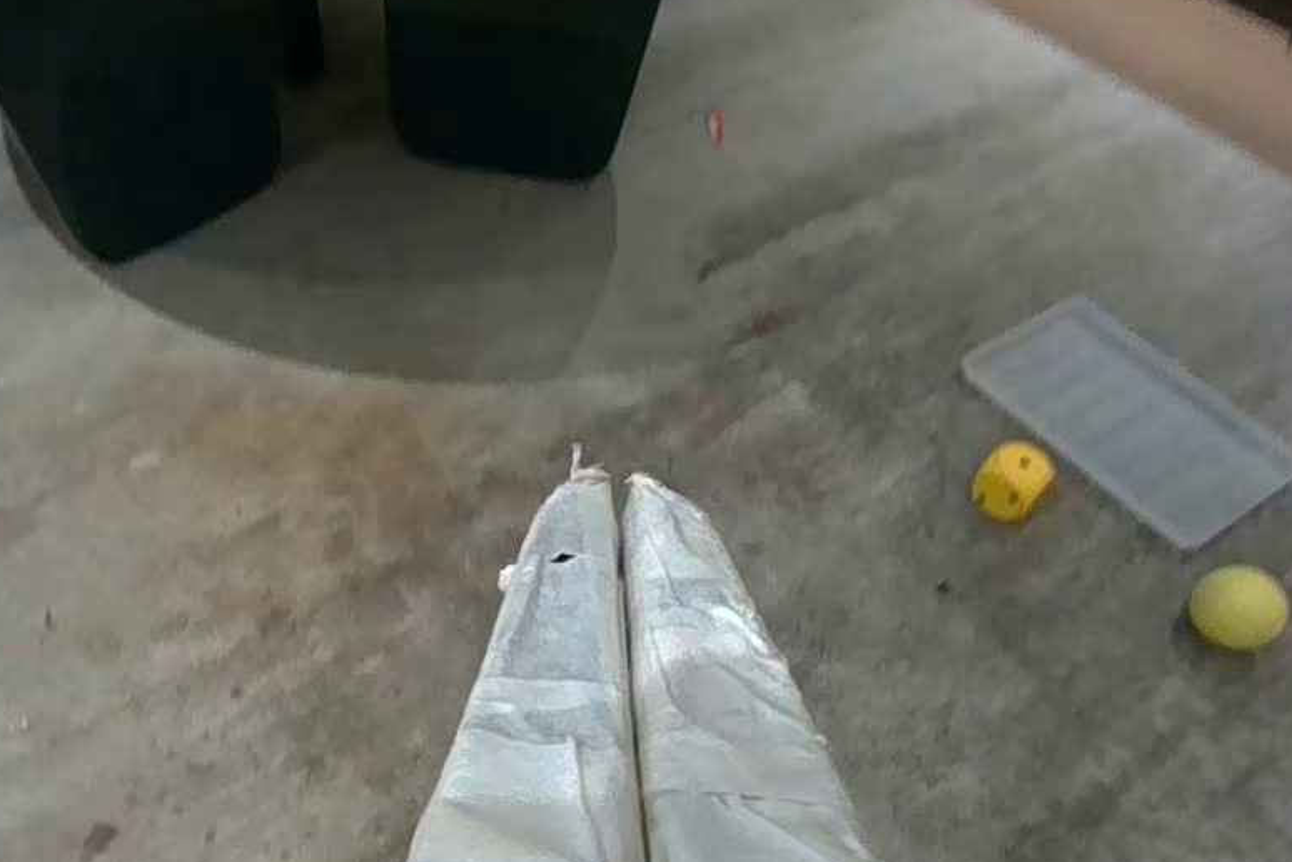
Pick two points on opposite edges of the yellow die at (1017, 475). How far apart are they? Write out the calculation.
Real size: about 7.0 cm
Endpoints: (985, 515), (1038, 449)
Size in the image = sqrt((1038 - 985)^2 + (515 - 449)^2) = 85 px
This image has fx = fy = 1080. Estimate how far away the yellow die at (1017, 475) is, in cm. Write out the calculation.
Depth = focal length * real size / size in the image = 1080 * 7.0 / 85 = 88.9 cm
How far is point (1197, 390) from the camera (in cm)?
103.4
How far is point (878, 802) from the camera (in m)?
0.79
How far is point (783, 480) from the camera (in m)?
0.96
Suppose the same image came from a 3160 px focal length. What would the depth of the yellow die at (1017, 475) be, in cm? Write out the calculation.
Depth = focal length * real size / size in the image = 3160 * 7.0 / 85 = 260.2 cm
